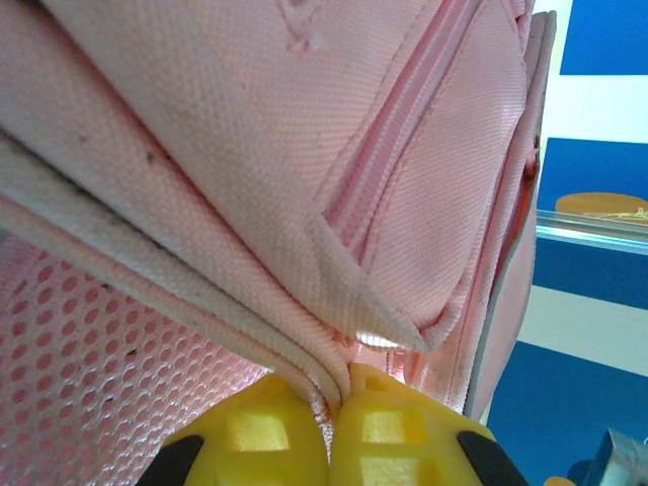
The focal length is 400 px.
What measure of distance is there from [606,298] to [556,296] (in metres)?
0.081

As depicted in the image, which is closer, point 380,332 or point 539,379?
point 380,332

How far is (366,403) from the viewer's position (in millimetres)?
73

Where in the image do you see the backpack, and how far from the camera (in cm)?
(253, 152), 6.0 cm

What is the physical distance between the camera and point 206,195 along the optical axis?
0.200 ft

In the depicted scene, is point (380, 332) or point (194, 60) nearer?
point (194, 60)

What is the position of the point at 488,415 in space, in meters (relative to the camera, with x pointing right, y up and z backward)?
(0.297, -0.318, -0.717)

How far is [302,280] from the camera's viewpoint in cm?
7.1

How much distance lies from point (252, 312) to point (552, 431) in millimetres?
794

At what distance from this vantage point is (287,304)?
0.071 metres

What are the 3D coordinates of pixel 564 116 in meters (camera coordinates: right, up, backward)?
(0.305, 0.158, -0.503)

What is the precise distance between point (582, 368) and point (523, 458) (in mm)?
187

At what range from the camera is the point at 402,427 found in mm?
70

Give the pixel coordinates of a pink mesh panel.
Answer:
[81,365]

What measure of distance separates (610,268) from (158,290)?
0.861m

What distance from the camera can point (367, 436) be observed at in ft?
0.215

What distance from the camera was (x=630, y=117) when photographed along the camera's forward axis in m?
0.472

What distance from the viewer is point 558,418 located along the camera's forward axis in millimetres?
680

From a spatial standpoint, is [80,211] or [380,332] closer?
[80,211]
